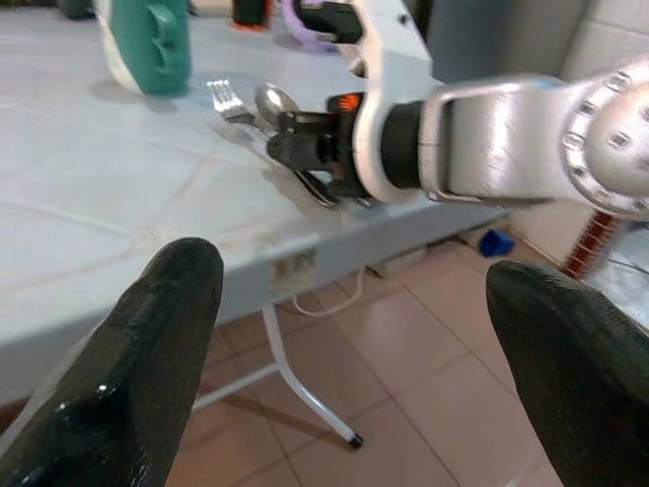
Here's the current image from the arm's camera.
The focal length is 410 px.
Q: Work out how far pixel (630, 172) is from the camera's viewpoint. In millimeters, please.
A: Its depth is about 141mm.
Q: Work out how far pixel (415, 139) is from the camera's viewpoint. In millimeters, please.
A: Its depth is about 191mm.
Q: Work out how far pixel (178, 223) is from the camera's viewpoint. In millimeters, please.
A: Its depth is about 245mm.
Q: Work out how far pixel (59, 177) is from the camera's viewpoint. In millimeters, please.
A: Its depth is about 272mm.
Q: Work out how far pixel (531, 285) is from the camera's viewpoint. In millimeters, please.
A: Its depth is about 81mm.
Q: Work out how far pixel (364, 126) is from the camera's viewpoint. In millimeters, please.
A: Its depth is about 200mm.
